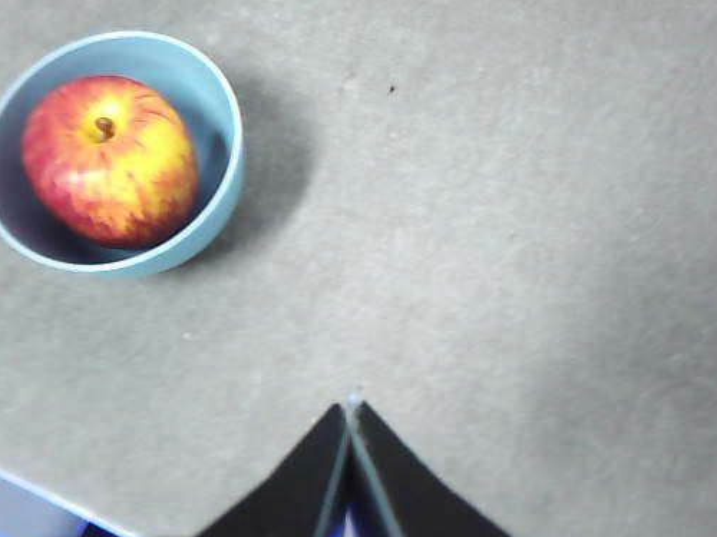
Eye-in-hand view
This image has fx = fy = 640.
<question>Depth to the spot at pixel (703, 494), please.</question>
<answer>10.8 inches</answer>
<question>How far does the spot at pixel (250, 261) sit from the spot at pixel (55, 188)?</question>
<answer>3.7 inches</answer>
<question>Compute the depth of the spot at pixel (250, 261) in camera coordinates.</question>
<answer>12.9 inches</answer>
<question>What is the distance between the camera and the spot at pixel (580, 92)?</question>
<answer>13.5 inches</answer>
